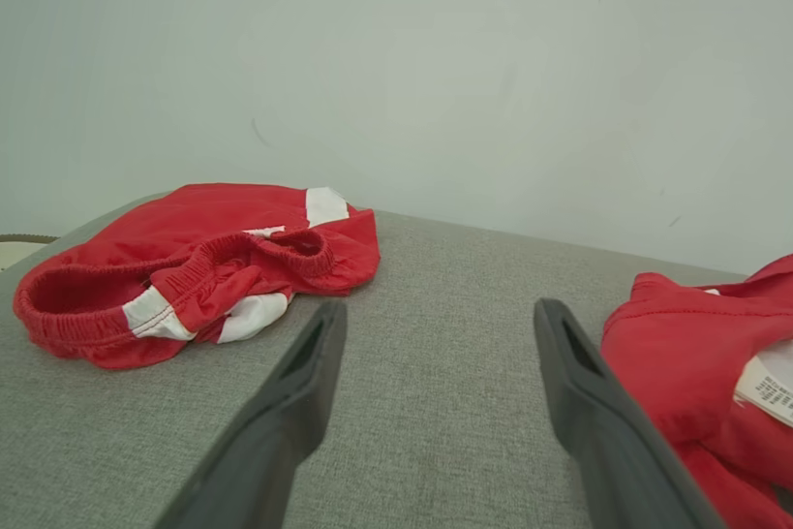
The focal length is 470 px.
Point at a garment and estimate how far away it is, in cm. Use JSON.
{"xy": [190, 272], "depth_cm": 24.4}
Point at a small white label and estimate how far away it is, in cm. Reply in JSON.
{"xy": [758, 386], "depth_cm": 18.6}
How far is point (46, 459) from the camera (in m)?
0.194
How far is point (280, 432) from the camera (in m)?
0.075
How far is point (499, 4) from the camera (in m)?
0.523
